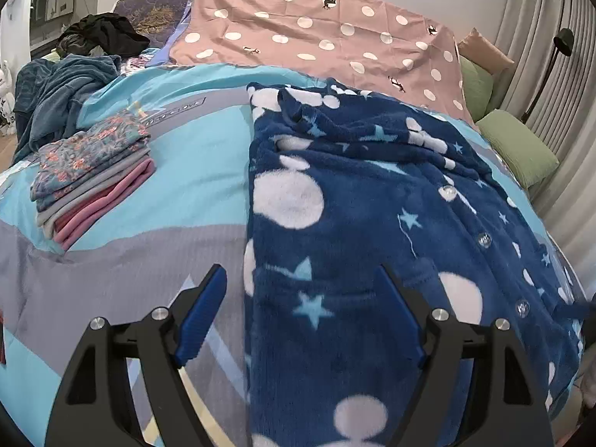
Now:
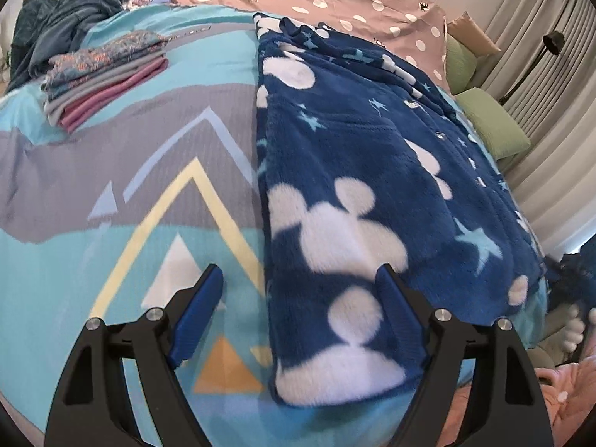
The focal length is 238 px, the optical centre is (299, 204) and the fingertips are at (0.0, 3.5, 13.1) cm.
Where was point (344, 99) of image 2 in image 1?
[362, 230]
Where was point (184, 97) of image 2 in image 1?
[163, 250]
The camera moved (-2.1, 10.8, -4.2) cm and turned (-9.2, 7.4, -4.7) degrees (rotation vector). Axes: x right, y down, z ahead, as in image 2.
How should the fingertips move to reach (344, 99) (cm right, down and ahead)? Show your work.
Same point in image 1: (362, 230)
Lens distortion: too large to triangulate
Depth by eye: about 22.5 cm
Right of the camera: about 4.7 cm
Down from the camera: about -10.9 cm
Offset = (right, down, depth) - fingertips = (4.7, -10.9, 22.5) - (0.0, 3.5, 13.1) = (4.7, -14.4, 9.4) cm
Between the fingers? no
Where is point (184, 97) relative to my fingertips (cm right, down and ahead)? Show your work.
Same point in image 1: (163, 250)
Lens distortion: too large to triangulate
Depth by eye: about 20.2 cm
Right of the camera: about -11.5 cm
Down from the camera: about -10.8 cm
Offset = (right, down, depth) - fingertips = (-11.5, -10.8, 20.2) - (0.0, 3.5, 13.1) = (-11.5, -14.3, 7.1) cm
Between the fingers? no
